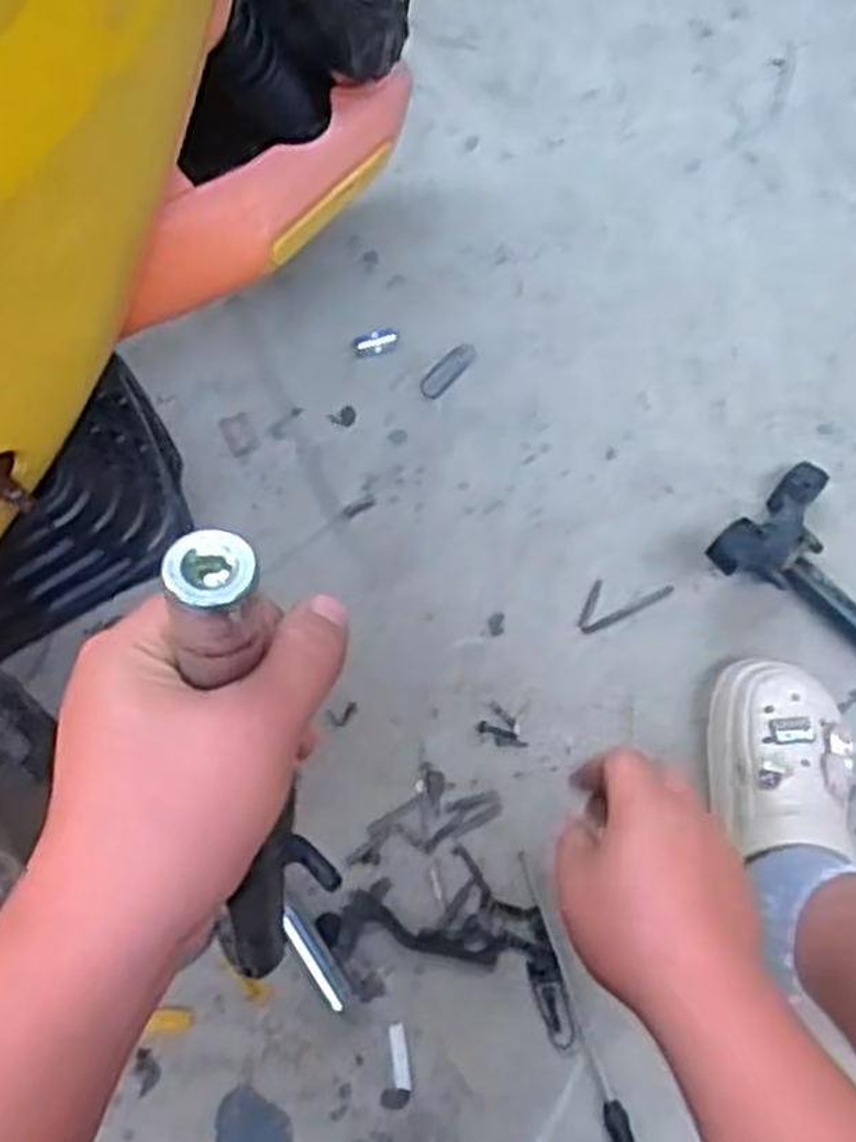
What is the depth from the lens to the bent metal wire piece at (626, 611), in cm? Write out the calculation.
Edges: (577, 629), (674, 586)
Actual size across the view ≈ 9.8 cm
Size in pixels = √((674 - 577)² + (629 - 586)²) = 106 px
Focal length ≈ 1040 px
Depth = focal length × actual size / size in pixels = 1040 × 9.8 / 106 = 96.2 cm
